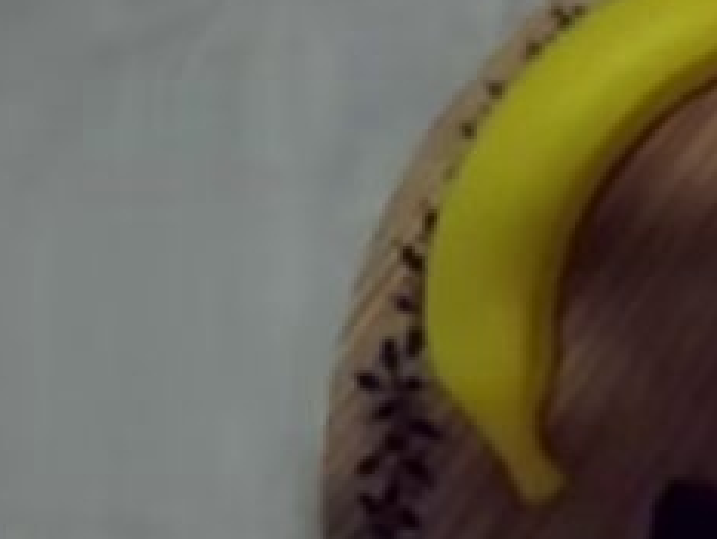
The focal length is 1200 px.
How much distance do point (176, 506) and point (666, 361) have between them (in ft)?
0.527

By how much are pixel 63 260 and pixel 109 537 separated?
0.097 m

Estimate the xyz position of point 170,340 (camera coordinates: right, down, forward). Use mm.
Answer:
(-59, 22, 377)

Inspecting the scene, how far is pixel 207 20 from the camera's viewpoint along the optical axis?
389 millimetres

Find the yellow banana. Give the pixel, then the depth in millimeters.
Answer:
(589, 180), 279 millimeters

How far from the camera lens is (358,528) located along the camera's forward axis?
32.3 cm

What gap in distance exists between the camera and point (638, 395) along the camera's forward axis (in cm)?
29.7

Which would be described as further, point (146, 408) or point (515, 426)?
point (146, 408)

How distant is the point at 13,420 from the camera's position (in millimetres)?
408

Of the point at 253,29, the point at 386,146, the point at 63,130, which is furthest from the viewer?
the point at 63,130

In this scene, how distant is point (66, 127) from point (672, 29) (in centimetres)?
23.0

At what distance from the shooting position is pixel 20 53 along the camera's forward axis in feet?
1.424

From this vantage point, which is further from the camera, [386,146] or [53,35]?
[53,35]

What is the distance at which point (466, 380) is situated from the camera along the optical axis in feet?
0.948

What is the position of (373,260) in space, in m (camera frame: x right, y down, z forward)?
(0.004, -0.003, 0.330)

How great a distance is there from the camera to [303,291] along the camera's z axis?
35.4 cm

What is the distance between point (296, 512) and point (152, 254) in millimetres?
99

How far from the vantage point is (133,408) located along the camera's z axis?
1.249 ft
